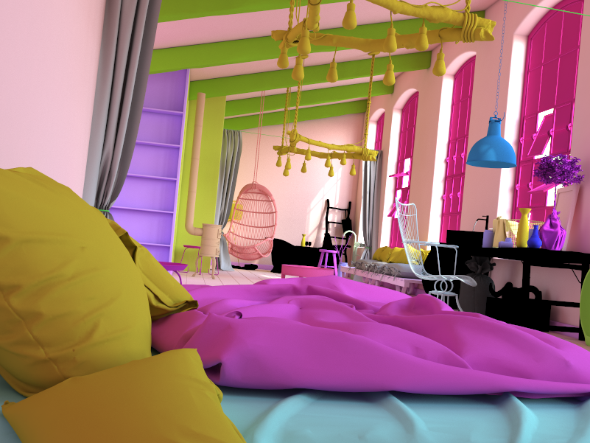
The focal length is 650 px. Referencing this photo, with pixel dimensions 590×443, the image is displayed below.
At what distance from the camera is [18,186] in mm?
1597

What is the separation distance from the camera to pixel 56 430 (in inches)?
49.4

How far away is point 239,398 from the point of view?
173 cm

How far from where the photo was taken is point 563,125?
725cm

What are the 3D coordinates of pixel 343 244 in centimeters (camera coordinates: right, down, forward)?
(113, 53, 1517)

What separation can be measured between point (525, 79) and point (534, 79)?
0.59 ft

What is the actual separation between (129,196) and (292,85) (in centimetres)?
333

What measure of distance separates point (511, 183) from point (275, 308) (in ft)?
21.3

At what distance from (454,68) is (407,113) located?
248 centimetres

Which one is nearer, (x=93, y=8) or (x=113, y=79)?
(x=93, y=8)

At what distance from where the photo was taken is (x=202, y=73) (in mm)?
10095

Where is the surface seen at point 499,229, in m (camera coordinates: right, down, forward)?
(2.22, 0.09, 7.09)

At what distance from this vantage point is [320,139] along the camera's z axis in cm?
1513

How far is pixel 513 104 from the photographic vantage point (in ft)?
26.9

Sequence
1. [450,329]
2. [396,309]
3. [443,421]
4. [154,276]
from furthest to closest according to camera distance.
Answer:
[396,309], [154,276], [450,329], [443,421]

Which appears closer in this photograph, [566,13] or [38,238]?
[38,238]

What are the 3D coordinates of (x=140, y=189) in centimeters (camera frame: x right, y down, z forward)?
(-221, -46, 936)

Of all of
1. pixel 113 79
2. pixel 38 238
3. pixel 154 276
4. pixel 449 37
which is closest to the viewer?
pixel 38 238

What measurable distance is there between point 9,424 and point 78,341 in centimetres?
23

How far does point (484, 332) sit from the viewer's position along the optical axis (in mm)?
2104

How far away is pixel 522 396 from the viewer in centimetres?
200

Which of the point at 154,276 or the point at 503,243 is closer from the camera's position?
the point at 154,276

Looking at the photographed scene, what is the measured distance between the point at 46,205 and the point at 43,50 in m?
1.70
